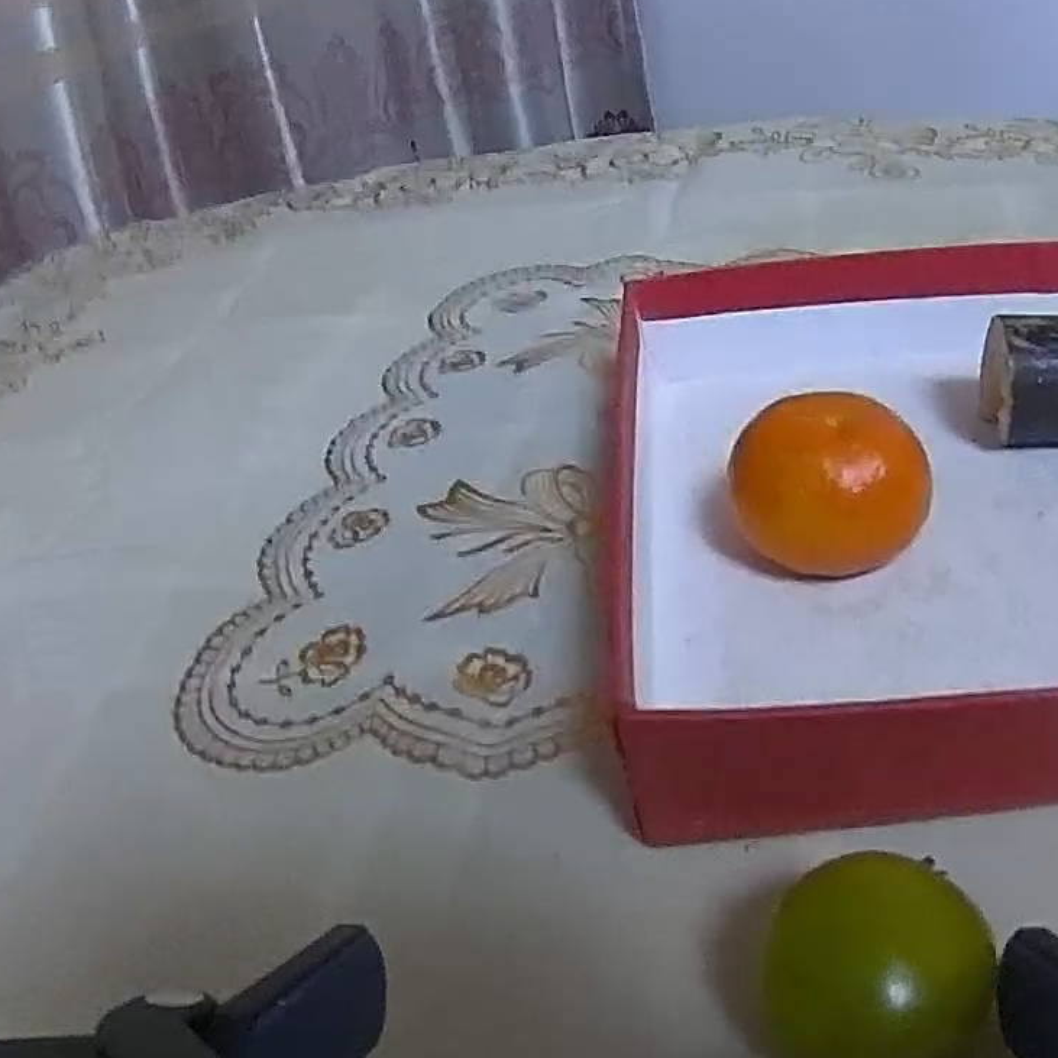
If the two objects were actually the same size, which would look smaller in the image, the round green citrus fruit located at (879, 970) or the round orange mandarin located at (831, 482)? The round orange mandarin.
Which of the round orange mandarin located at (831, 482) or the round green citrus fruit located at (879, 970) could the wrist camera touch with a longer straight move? The round orange mandarin.
